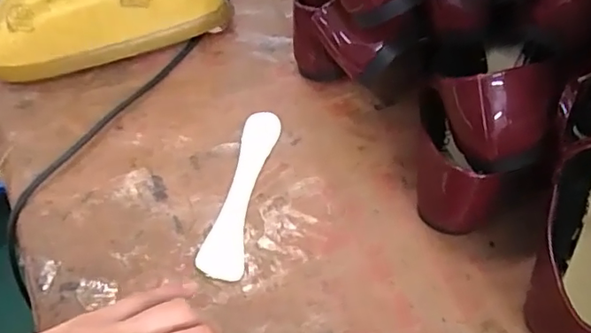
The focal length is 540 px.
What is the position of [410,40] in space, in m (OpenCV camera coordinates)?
(0.090, -0.099, 0.423)

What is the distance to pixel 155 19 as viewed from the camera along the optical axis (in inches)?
18.73

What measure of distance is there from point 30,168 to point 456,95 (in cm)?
33.3

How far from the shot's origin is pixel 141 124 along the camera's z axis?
45.6cm

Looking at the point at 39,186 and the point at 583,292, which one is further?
the point at 39,186

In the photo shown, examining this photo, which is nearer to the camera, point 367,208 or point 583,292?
point 583,292

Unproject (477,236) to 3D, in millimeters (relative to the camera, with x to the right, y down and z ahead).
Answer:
(131, 50, 389)

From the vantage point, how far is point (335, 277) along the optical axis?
0.377 m

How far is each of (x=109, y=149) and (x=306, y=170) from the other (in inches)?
6.44

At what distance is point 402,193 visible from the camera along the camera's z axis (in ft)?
1.345

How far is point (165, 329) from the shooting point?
0.275 meters

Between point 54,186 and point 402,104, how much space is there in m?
0.294

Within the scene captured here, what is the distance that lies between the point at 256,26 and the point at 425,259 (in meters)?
0.277

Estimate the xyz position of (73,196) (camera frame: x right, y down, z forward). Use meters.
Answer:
(-0.175, 0.023, 0.424)

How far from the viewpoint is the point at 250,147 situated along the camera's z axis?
1.442 feet

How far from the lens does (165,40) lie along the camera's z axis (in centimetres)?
49.3

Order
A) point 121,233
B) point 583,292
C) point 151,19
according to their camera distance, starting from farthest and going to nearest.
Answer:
1. point 151,19
2. point 121,233
3. point 583,292

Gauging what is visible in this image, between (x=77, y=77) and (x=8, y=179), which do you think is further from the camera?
(x=77, y=77)

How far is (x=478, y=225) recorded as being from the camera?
1.240 ft

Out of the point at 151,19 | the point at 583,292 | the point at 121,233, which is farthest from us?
the point at 151,19

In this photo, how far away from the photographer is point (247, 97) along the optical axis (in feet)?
1.525

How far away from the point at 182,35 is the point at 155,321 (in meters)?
0.296

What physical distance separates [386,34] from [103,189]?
25.1 cm
